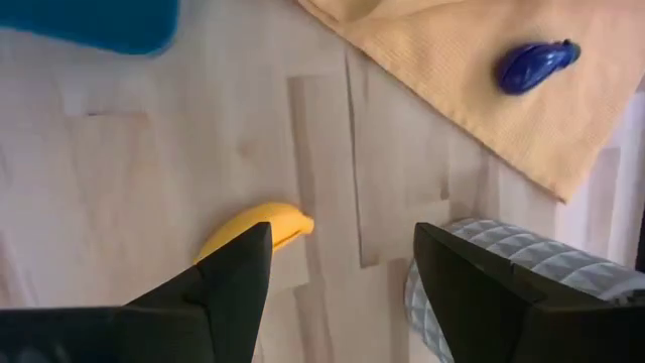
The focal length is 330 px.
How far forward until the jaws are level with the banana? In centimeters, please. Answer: ~9.7 cm
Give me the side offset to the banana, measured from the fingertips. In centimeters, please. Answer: 3.0 cm left
